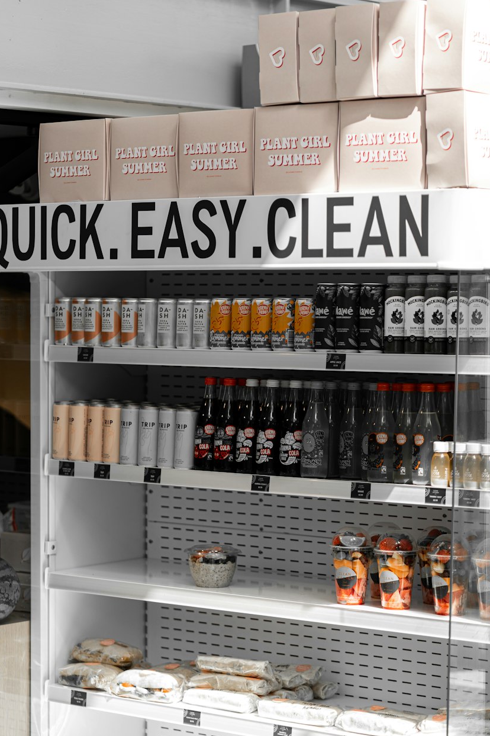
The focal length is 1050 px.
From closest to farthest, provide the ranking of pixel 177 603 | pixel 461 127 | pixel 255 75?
pixel 461 127 → pixel 177 603 → pixel 255 75

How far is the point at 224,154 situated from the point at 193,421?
923mm

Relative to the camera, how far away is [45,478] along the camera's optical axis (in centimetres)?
382

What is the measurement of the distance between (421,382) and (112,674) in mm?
1525

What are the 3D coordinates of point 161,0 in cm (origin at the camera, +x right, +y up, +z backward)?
(-33, 145, -413)

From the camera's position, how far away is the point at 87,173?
11.8ft

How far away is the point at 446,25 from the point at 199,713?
230cm

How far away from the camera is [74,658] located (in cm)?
388

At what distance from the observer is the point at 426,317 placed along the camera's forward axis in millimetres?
3169

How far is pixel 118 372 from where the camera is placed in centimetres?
410

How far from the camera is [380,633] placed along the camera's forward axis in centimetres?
373

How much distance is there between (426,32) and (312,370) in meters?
1.34

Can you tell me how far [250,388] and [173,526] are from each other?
87cm

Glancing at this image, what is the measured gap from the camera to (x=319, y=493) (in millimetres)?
3318

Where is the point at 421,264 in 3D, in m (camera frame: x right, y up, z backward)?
(0.50, 0.29, -2.98)

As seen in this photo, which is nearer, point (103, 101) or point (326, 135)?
point (326, 135)

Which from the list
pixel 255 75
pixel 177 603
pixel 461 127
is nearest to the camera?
pixel 461 127

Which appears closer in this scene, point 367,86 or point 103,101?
point 367,86

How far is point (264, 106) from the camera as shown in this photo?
3.29m

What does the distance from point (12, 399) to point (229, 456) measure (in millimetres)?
847

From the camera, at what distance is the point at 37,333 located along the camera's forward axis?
3788 millimetres

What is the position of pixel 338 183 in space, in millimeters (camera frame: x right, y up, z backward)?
(281, 556, -3163)
